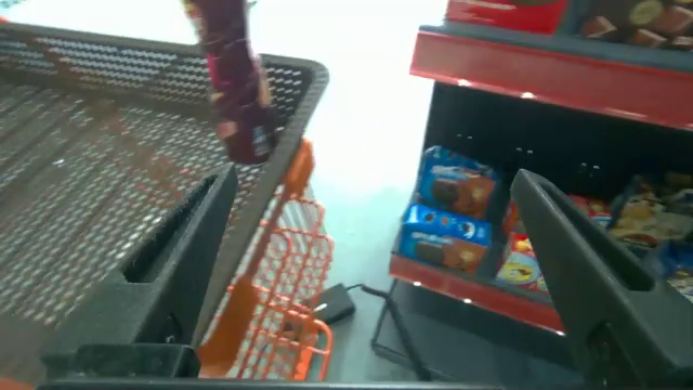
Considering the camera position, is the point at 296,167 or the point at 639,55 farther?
the point at 296,167

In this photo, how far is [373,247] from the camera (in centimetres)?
111.1

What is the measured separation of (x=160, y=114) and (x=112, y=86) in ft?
0.25

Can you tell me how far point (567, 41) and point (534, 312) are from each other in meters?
0.43

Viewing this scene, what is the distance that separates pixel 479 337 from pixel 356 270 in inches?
14.81

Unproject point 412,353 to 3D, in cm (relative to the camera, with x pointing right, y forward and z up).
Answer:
(15.5, 87.3, -38.1)

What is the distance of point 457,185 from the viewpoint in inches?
24.08

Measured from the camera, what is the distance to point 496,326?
0.91 m

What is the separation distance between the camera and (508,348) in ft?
2.88

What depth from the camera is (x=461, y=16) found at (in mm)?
303

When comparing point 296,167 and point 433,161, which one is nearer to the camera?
point 296,167

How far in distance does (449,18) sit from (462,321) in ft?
2.63

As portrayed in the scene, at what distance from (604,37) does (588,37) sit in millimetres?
11

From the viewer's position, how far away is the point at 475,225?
1.745ft

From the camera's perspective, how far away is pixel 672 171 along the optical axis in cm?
50.9

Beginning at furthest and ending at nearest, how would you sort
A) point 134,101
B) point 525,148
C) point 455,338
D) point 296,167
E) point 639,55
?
point 455,338
point 525,148
point 134,101
point 296,167
point 639,55

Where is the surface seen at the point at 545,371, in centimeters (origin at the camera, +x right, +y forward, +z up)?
(46.8, 84.4, -41.1)

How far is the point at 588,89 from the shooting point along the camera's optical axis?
11.07 inches

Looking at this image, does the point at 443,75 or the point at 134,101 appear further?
the point at 134,101

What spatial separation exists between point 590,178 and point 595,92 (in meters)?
0.38

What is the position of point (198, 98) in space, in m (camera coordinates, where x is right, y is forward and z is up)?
(-0.193, 0.452, 0.130)

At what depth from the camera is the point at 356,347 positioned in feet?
3.06

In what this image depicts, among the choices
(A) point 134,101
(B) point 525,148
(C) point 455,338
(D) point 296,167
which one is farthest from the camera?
(C) point 455,338
